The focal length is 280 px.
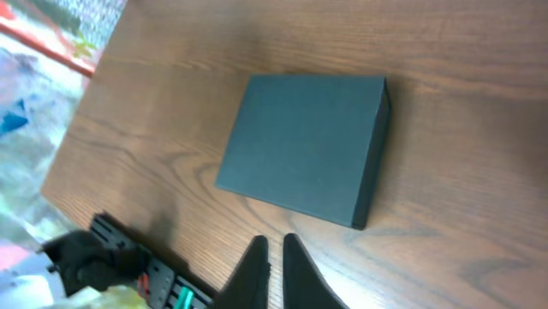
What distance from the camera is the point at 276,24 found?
0.551 meters

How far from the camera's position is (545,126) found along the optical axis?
0.310m

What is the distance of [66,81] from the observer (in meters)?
0.851

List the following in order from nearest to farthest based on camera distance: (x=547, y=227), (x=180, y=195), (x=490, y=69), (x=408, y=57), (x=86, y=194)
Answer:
(x=547, y=227) → (x=490, y=69) → (x=408, y=57) → (x=180, y=195) → (x=86, y=194)

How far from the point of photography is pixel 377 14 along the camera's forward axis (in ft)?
1.480

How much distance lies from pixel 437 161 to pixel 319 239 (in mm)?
187

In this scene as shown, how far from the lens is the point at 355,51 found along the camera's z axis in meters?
0.450

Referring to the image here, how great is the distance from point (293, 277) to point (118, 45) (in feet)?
3.210

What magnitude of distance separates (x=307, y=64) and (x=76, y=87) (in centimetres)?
79.0

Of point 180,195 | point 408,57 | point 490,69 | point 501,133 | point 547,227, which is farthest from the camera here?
point 180,195

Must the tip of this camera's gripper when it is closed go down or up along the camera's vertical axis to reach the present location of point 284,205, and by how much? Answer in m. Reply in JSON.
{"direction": "down", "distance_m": 0.030}

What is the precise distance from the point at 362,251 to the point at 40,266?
17.21 inches

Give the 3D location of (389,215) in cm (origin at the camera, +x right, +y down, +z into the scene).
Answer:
(15.4, 8.1, 36.1)

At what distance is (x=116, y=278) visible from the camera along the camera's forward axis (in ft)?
1.475

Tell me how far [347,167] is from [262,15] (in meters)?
0.412

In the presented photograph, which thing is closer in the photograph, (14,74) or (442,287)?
(442,287)

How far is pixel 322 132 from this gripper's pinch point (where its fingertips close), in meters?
0.266

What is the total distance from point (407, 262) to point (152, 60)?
0.722 meters

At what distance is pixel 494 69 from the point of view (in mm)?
349

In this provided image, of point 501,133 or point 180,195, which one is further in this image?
point 180,195

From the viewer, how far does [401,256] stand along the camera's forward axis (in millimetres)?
342

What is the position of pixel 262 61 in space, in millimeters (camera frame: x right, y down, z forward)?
(-17, -178, 541)

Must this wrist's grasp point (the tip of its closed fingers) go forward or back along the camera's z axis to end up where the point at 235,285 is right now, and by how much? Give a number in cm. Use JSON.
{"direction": "back", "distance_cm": 3.1}

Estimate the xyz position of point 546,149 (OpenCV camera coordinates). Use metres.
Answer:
(0.304, -0.004, 0.304)

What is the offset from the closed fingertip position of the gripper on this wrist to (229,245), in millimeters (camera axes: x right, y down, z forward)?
(-69, 119, 366)

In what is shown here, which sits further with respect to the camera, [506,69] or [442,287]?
[506,69]

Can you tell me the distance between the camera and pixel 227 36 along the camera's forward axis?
0.612 m
